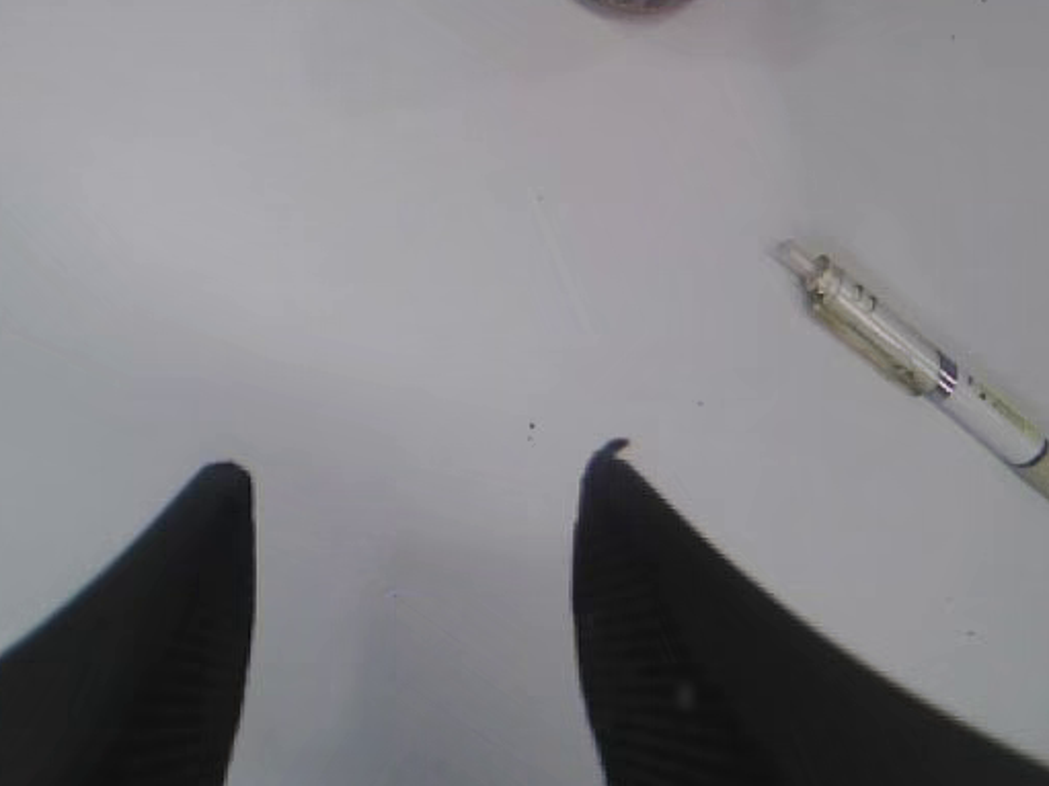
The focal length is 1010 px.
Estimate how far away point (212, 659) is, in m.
0.10
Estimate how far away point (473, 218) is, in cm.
29.3
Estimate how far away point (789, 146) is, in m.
0.30
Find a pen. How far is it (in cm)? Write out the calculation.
Pixel: (840, 302)
Opposite edges: (904, 388), (936, 347)
Apparent size = sqrt((936 - 904)**2 + (388 - 347)**2) = 52 px
Real size ~ 1.5 cm
Depth = focal length * real size / apparent size = 1010 * 1.5 / 52 = 29.1 cm
